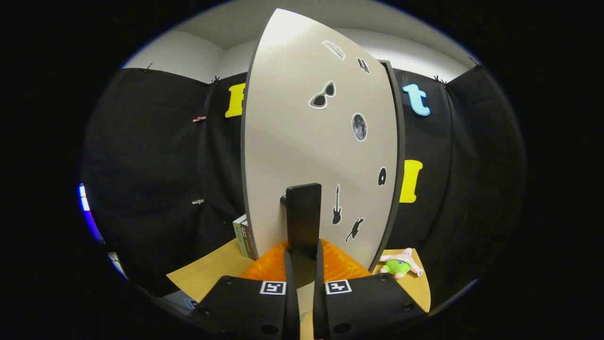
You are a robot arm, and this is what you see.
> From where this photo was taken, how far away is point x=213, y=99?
29.2 inches.
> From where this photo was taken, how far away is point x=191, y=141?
28.3 inches.
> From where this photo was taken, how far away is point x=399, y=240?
27.6 inches.
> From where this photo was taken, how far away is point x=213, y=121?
30.0 inches.
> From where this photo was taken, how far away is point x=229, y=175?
31.0 inches.
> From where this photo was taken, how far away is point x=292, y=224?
4.6 inches.
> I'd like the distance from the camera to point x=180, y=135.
Roughly 25.1 inches from the viewpoint.
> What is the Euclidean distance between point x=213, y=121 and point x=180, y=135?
About 8.9 inches apart.
